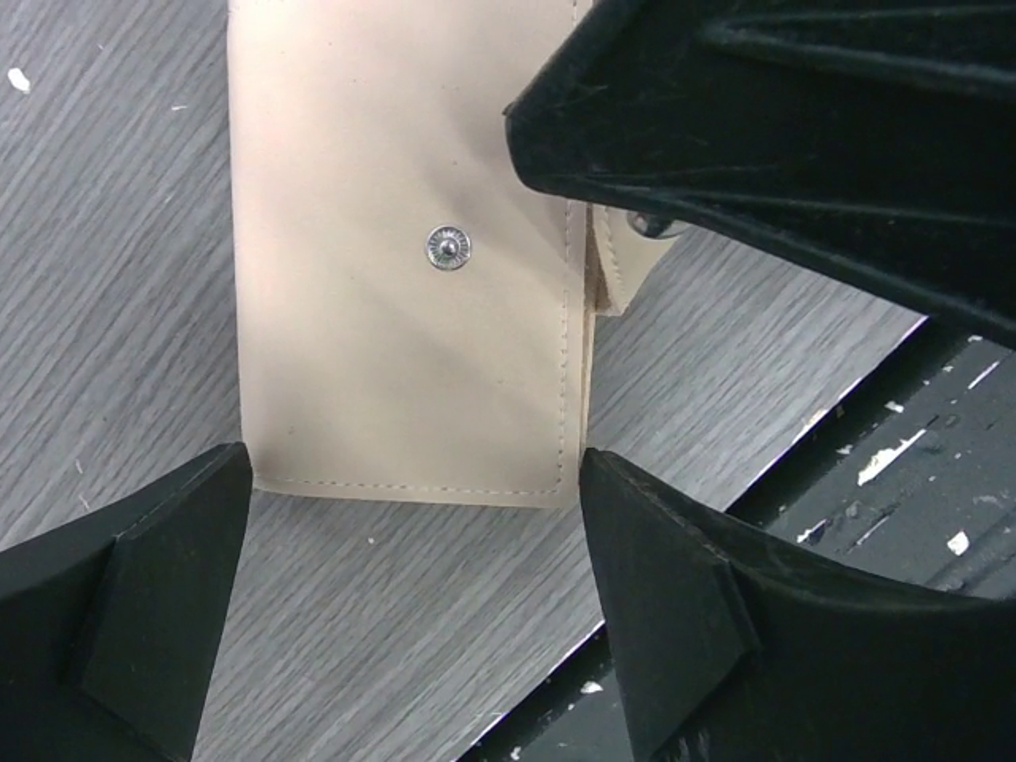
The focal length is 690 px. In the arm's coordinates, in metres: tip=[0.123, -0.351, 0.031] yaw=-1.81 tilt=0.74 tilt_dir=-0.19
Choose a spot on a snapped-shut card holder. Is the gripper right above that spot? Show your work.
Snapped-shut card holder: pixel (423, 277)
Spot straight below the gripper: (410, 467)
Gap right in the picture ~ 0.003 m
Gap up in the picture ~ 0.041 m
Picture right, in the arm's axes = (cos(yaw), sin(yaw)) = (cos(-1.81), sin(-1.81)) = (-0.237, -0.972)
Picture up, in the arm's axes = (-sin(yaw), cos(yaw)) = (0.972, -0.237)
Move = gap right * picture right + gap up * picture up = 0.003 * (-0.237, -0.972) + 0.041 * (0.972, -0.237) = (0.039, -0.013) m
Goal = tip + move = (0.123, -0.351) + (0.039, -0.013) = (0.162, -0.364) m
Distance to move = sqrt(0.039**2 + (-0.013)**2) = 0.041 m
Lined up (within 0.02 m)? 0.041 >= 0.02, so no
